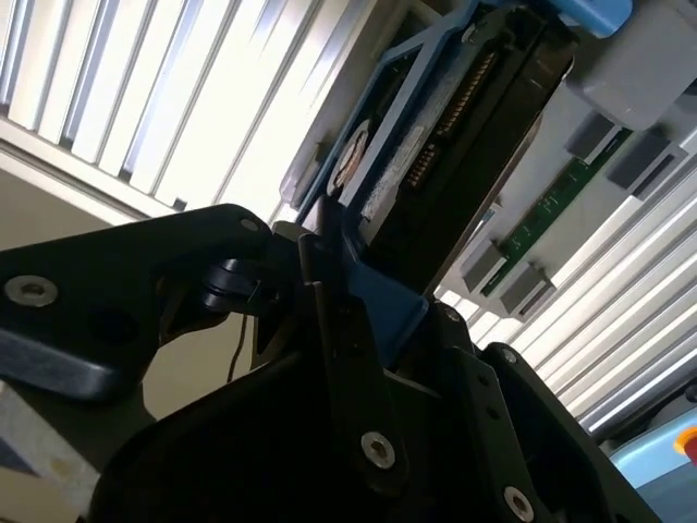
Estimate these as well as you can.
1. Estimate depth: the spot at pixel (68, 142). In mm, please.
299 mm
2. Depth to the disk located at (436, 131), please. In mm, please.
114 mm
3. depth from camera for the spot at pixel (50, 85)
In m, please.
0.279 m
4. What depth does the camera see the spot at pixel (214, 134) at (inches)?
11.4 in
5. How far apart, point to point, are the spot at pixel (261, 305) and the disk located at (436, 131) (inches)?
2.5 in
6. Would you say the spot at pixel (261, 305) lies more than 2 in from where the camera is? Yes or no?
Yes
